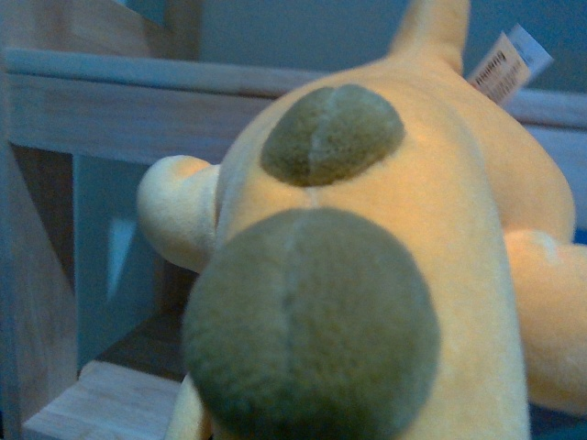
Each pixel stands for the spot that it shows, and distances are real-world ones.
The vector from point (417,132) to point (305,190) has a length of 1 inch.
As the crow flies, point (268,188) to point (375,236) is 1 inch.
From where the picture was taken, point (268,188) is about 3 inches away.
